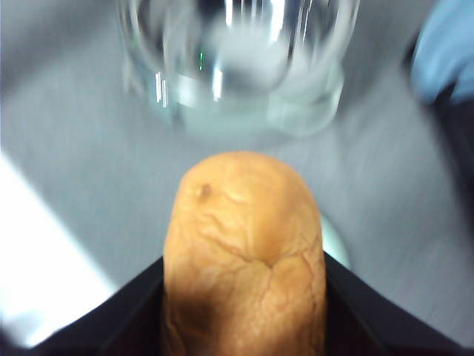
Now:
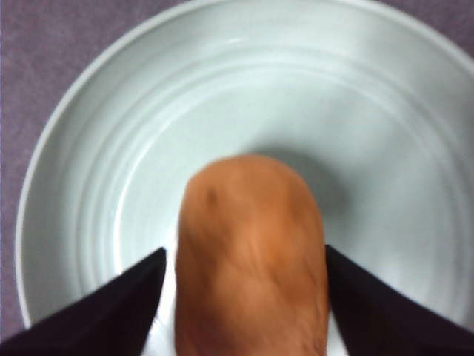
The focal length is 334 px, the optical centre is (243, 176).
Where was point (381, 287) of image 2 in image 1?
on the gripper
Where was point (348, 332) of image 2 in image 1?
on the gripper
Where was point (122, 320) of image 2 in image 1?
on the gripper
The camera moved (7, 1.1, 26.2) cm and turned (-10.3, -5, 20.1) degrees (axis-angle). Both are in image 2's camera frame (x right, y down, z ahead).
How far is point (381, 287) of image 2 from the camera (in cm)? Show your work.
In image 1: it moves with the camera, so can't triangulate
Depth ≈ 9.0 cm
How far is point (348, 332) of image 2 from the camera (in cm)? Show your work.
In image 1: it moves with the camera, so can't triangulate
Depth ≈ 9.8 cm
